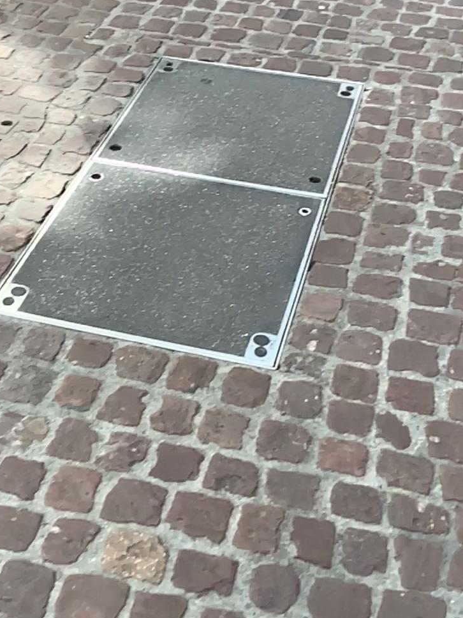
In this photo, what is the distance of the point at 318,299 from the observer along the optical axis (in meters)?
2.29

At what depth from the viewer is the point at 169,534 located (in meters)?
1.78

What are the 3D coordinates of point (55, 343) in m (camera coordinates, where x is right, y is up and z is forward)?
(-0.37, -0.07, 2.16)

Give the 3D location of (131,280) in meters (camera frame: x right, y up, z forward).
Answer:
(-0.23, 0.06, 2.32)

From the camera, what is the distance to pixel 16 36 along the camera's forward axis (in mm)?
3265

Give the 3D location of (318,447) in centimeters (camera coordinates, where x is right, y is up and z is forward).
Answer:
(16, -26, 195)

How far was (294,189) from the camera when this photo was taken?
262cm

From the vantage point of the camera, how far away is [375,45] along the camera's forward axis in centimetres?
328

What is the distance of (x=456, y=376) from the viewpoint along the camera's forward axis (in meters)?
2.10

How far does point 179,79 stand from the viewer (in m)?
3.09

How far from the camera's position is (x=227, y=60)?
126 inches

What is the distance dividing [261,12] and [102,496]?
2.15m

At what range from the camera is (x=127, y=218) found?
2.51 m
